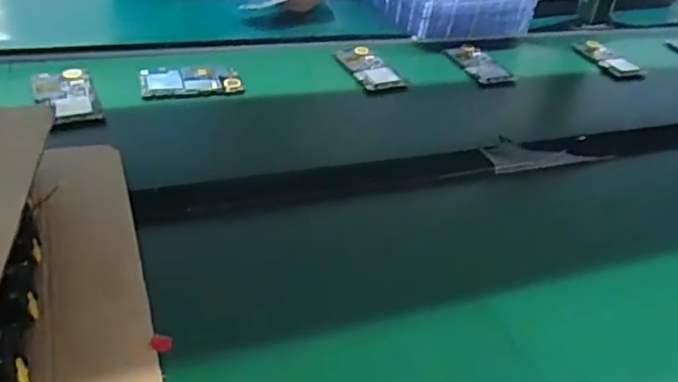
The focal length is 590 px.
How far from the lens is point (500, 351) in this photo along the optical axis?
1.565 feet

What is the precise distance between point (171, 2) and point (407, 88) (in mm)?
580

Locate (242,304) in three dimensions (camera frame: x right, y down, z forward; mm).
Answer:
(-79, 93, 485)

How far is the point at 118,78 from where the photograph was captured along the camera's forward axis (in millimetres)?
725

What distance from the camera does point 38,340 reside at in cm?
41.6

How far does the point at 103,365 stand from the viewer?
41.3 cm

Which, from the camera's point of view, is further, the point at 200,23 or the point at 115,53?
the point at 200,23

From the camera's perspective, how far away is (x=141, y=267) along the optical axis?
0.491 meters

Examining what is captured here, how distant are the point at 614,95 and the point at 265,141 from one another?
0.588 meters

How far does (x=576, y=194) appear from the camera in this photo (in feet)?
2.140

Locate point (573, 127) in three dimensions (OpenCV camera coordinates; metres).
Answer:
(0.410, -0.110, 1.031)

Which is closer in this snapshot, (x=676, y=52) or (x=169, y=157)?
(x=169, y=157)

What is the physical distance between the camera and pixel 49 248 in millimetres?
483

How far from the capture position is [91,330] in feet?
1.422

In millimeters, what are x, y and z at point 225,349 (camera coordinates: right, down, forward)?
(-86, 120, 448)

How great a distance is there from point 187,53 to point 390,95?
0.288m

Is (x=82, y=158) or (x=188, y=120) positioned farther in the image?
(x=188, y=120)

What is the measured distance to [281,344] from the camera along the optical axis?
46.4 centimetres

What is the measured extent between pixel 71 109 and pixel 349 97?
0.342 meters

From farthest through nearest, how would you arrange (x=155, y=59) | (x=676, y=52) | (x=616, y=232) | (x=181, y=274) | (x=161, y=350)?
(x=676, y=52)
(x=155, y=59)
(x=616, y=232)
(x=181, y=274)
(x=161, y=350)

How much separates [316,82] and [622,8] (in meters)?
0.811

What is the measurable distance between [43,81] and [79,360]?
0.420 m

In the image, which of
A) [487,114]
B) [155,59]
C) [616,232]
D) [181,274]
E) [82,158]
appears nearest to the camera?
[181,274]
